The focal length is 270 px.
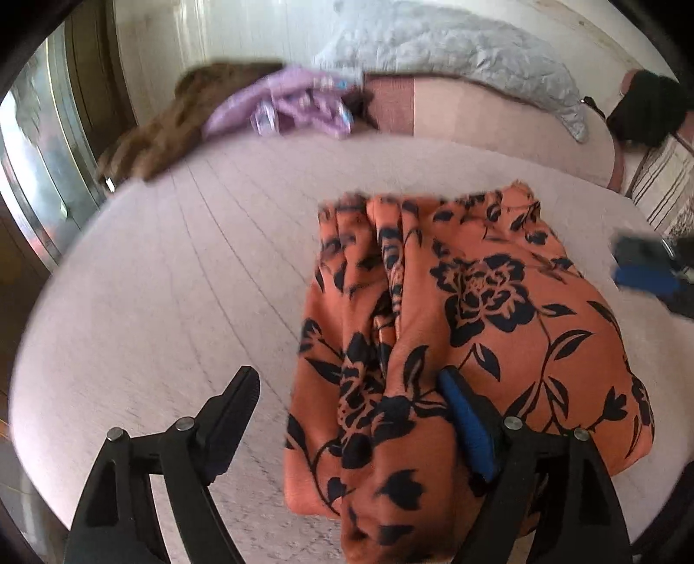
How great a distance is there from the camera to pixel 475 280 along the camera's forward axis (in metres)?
0.15

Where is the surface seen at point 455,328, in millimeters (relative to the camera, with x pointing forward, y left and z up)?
(126, -56, -15)

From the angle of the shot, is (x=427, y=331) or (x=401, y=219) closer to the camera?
(x=427, y=331)

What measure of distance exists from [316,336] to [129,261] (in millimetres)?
263

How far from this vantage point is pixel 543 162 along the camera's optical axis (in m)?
0.45

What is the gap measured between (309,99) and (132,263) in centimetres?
38.7

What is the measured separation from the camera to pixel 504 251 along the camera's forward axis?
0.524 feet

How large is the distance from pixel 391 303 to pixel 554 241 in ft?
0.60

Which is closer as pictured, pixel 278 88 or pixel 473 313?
pixel 473 313

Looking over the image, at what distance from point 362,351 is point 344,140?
16.09 inches

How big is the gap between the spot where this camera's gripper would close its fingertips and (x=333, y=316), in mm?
36

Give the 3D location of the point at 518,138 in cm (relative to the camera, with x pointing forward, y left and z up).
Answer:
(42.7, -39.1, 36.3)

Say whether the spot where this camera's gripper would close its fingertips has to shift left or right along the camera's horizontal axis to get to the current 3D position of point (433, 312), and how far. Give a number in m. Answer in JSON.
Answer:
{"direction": "right", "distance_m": 0.042}

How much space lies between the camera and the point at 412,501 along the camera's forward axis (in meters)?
0.06

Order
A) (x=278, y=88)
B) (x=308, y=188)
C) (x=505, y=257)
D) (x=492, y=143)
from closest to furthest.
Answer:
(x=505, y=257)
(x=308, y=188)
(x=278, y=88)
(x=492, y=143)

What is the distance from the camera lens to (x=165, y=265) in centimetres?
22.8

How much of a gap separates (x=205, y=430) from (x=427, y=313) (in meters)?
0.10

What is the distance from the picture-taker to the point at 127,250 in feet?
0.82

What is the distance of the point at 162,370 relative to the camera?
16.0cm

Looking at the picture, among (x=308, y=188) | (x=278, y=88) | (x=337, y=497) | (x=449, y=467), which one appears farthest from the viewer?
(x=278, y=88)

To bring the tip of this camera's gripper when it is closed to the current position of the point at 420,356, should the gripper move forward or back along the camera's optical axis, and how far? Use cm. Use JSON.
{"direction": "back", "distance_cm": 2.2}

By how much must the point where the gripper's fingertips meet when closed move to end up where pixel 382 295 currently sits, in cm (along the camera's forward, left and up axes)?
(1.8, -2.1, 3.6)

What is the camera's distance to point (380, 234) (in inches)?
6.71

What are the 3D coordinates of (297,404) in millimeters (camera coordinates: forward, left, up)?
(122, 24, -52)

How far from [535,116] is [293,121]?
1.746 feet

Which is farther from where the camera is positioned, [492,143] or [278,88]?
[492,143]

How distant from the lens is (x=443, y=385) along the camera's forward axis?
0.10 m
